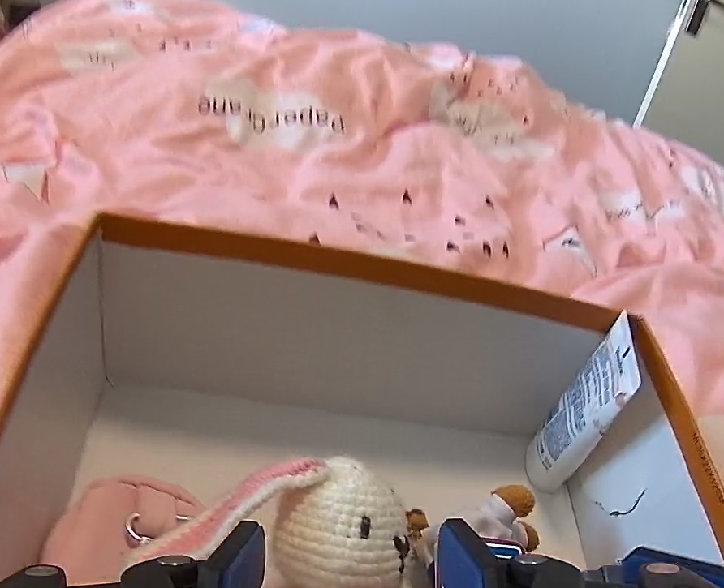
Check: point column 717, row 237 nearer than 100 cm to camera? Yes
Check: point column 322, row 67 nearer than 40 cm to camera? No
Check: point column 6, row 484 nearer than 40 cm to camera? Yes
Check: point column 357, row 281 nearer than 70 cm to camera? Yes
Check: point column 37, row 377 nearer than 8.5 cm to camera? No
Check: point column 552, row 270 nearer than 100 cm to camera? Yes
